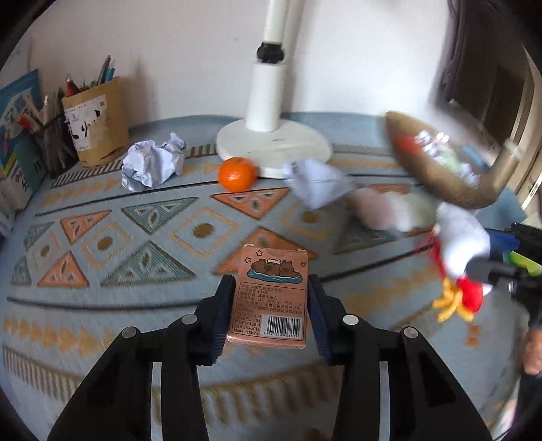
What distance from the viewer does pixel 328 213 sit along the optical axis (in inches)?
8.09

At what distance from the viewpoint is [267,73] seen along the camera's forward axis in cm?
20.9

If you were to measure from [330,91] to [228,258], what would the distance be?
1.146ft

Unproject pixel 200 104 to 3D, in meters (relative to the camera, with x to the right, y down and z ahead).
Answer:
(-0.113, -0.202, 0.289)

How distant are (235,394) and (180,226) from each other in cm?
14.3

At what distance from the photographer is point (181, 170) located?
0.216 m

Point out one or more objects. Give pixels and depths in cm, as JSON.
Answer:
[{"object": "pink card box", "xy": [271, 295], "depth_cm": 10.2}, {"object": "patterned mat", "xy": [101, 244], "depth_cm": 15.0}]

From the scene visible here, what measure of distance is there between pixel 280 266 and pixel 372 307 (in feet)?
0.304

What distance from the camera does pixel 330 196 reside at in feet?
0.643

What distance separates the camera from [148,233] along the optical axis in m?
0.166

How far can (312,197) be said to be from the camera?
20.2cm

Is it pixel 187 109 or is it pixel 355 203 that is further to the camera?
pixel 187 109

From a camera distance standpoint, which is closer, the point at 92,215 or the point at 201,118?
the point at 92,215

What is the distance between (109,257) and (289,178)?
181 mm

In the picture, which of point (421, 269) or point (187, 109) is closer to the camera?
point (421, 269)

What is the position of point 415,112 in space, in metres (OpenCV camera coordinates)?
(0.363, -0.285, 0.363)

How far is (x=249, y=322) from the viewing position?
9.2 centimetres

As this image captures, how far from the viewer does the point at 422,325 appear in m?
0.132
